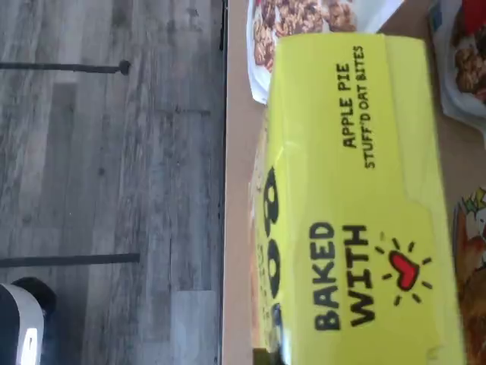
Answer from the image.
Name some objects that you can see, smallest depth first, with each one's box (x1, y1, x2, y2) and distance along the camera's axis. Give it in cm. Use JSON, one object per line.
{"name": "granola cereal bag", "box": [246, 0, 403, 103], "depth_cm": 25.9}
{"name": "granola cereal bag", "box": [429, 0, 486, 135], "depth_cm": 29.4}
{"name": "white robot vacuum", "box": [0, 278, 56, 365], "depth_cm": 66.7}

